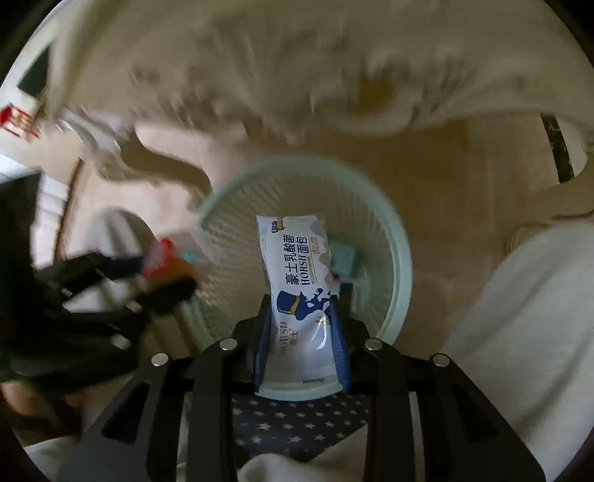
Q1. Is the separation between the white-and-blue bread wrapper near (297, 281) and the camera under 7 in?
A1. Yes.

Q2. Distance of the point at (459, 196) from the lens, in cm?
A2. It's 35.4 cm away.

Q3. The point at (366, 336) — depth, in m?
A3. Roughly 0.087 m.

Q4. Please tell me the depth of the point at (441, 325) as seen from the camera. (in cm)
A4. 32.0 cm from the camera.

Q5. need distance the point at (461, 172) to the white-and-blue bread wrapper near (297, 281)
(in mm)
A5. 432 mm

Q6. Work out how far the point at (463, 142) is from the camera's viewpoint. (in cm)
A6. Roughly 36.3 cm from the viewpoint.

